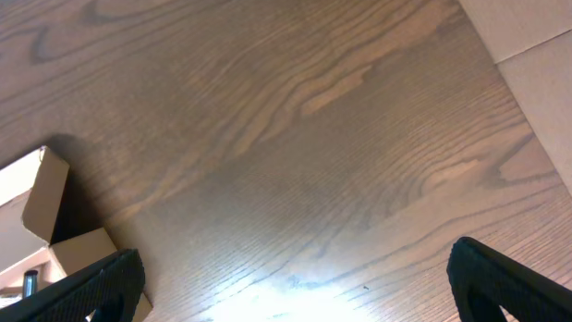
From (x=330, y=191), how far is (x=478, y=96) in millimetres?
249

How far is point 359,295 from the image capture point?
1.377 ft

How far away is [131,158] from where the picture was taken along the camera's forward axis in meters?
0.412

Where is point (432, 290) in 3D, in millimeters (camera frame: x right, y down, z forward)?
(207, 183, 422)

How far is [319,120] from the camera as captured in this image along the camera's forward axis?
416 millimetres

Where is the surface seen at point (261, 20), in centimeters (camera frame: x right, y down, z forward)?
(-3.3, -19.4, 41.4)

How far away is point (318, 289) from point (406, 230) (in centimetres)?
14.8

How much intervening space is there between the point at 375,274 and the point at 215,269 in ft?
0.733

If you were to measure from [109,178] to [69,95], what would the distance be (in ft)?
0.413

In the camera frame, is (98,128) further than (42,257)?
Yes

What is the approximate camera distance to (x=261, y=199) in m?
0.416

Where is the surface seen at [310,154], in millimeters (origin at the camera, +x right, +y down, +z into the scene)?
(35, -8, 416)

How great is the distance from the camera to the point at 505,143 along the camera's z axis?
16.63 inches

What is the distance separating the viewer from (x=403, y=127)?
1.374 ft

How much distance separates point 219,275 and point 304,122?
24.2 cm

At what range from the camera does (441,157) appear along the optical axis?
42.0 centimetres

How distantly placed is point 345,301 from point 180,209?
26.3 centimetres

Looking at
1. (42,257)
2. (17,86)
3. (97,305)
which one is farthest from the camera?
(17,86)

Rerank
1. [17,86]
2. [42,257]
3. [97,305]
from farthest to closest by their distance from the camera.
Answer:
[17,86] → [42,257] → [97,305]

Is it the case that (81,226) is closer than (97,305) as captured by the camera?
No

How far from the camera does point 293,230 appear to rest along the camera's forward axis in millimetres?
417

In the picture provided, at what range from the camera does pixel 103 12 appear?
0.409 meters

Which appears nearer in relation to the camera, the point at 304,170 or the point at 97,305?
the point at 97,305
